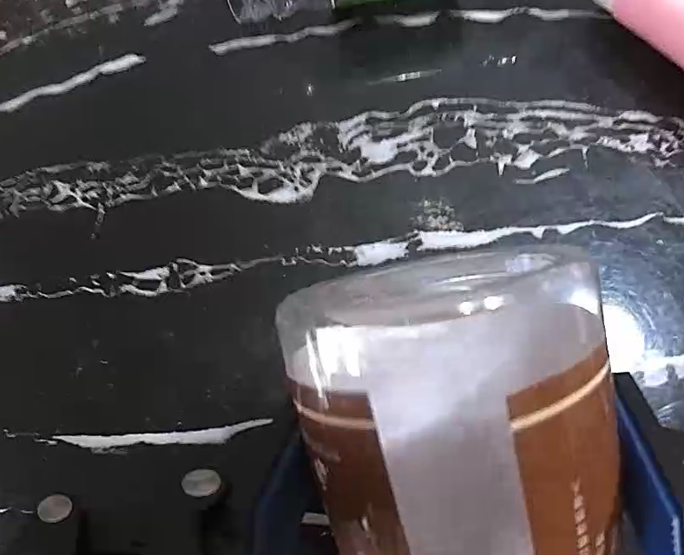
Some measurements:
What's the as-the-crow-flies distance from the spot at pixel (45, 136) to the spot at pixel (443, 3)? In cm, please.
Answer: approx. 19.2 cm
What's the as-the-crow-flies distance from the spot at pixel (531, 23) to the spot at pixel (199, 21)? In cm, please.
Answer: approx. 15.1 cm
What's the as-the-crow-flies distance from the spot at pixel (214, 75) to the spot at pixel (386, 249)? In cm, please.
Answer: approx. 10.7 cm
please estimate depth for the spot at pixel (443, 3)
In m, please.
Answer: approx. 0.210 m
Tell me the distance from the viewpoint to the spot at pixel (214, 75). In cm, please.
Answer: approx. 21.0 cm
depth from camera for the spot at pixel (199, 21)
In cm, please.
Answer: approx. 22.2 cm
